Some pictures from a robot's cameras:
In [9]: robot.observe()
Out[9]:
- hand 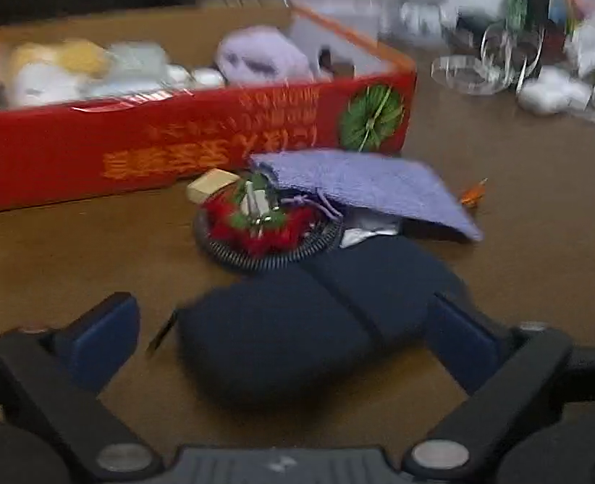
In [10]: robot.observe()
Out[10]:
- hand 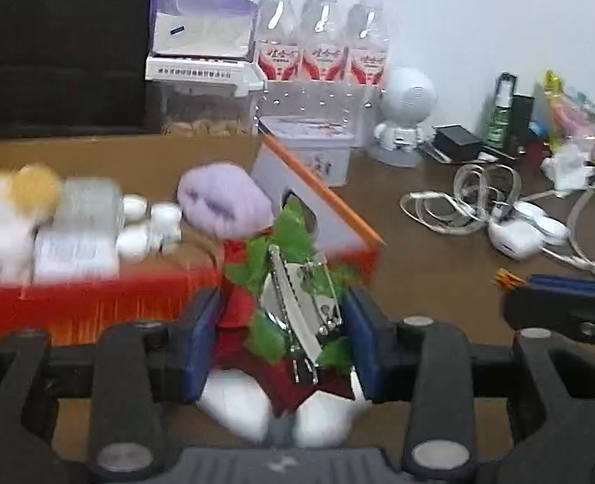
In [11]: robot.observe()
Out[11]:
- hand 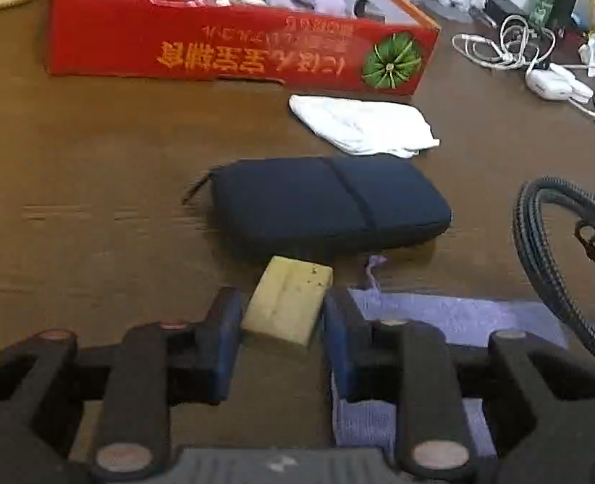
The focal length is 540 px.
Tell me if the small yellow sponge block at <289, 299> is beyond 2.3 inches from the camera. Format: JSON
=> {"value": true}
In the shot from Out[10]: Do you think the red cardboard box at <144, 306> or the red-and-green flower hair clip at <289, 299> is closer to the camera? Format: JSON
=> {"value": "red-and-green flower hair clip"}
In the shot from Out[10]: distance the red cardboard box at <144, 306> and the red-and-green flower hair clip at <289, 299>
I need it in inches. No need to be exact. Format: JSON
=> {"value_in": 8}
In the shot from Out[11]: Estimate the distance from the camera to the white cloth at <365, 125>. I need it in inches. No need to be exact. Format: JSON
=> {"value_in": 15}
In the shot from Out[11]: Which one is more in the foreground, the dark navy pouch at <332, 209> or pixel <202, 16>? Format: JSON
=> {"value": "dark navy pouch at <332, 209>"}
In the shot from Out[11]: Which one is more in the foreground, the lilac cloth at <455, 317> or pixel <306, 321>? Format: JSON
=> {"value": "pixel <306, 321>"}
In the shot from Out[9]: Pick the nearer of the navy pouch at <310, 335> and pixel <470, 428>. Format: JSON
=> {"value": "pixel <470, 428>"}
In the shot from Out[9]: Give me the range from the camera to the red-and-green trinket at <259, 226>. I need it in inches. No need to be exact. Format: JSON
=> {"value_in": 11}
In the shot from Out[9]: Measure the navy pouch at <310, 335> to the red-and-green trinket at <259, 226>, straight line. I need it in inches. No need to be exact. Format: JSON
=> {"value_in": 3}
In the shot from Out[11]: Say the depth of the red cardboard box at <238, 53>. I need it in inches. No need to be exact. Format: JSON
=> {"value_in": 15}
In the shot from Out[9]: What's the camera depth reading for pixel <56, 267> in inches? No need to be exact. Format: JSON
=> {"value_in": 11}
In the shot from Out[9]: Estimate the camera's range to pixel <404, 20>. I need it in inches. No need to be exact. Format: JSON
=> {"value_in": 28}
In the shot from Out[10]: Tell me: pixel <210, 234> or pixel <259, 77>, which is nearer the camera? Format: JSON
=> {"value": "pixel <210, 234>"}
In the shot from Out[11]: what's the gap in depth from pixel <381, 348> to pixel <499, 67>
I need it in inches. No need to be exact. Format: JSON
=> {"value_in": 20}
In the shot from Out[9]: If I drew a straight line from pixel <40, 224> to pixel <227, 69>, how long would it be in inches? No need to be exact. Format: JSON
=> {"value_in": 11}
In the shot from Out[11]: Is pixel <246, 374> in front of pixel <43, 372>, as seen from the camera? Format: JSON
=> {"value": false}
